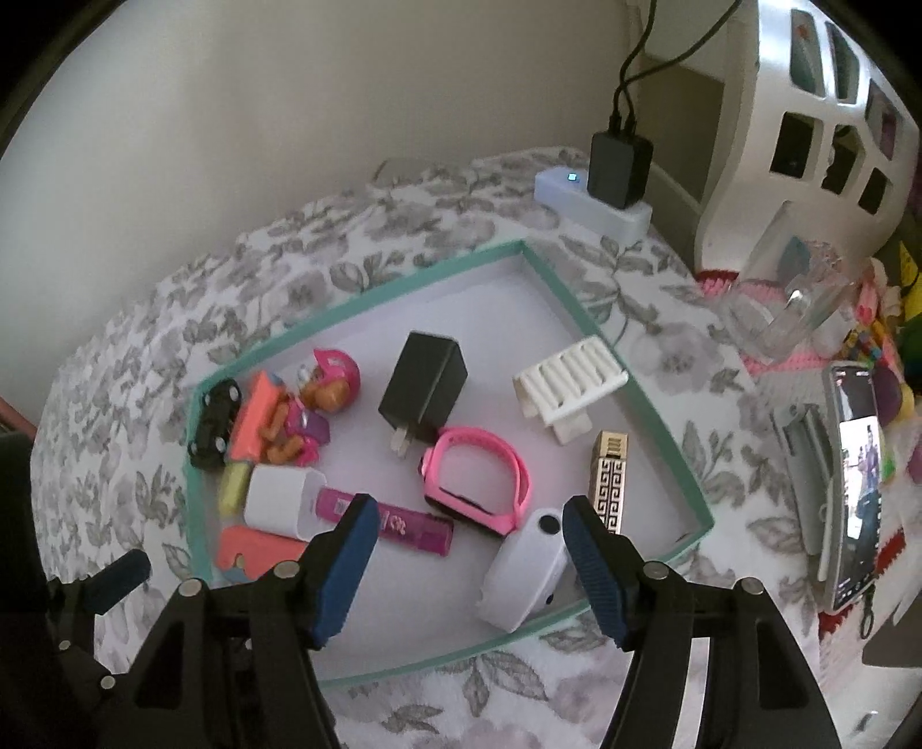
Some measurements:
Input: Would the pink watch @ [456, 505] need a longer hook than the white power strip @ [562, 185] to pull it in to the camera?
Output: No.
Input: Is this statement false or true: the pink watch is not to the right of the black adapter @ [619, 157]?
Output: True.
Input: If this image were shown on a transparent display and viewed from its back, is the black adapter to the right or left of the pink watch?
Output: Left.
